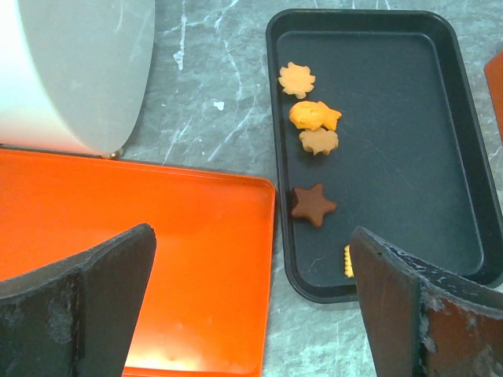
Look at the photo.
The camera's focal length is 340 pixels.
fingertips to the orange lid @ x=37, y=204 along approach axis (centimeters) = 12
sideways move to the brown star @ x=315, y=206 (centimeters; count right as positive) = +6
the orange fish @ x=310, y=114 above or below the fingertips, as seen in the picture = above
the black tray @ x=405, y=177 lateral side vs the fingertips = right
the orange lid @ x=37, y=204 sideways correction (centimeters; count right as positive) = -23
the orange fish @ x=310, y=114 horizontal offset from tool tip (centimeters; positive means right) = +6
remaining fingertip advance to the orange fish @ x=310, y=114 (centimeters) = 23
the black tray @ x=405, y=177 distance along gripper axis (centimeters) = 18
